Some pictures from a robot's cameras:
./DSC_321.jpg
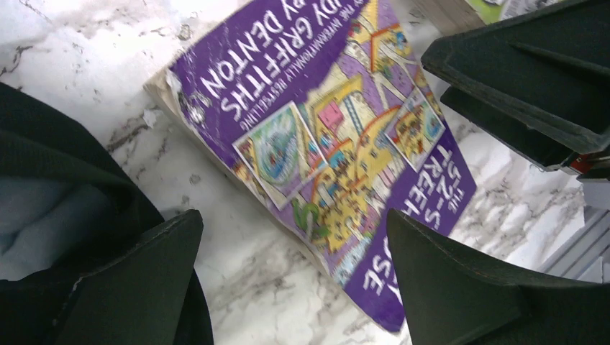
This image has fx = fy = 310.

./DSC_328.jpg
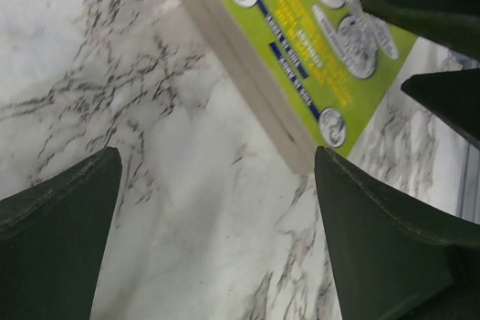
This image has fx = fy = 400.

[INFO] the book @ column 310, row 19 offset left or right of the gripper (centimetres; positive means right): 5.1
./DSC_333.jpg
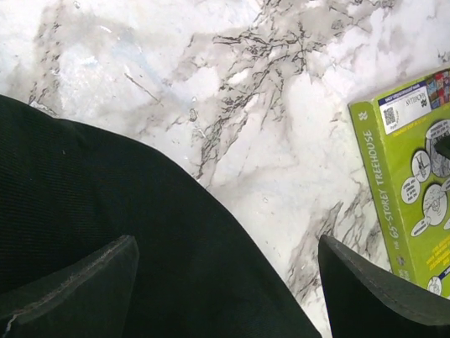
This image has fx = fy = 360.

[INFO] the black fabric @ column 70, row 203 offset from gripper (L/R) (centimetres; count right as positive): -6.3
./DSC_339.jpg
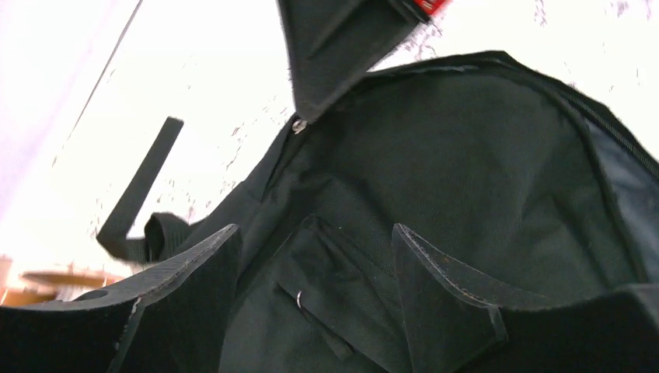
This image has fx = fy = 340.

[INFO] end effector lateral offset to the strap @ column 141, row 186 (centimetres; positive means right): -21.2
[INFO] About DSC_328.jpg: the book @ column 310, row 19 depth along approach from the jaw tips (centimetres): 10.3
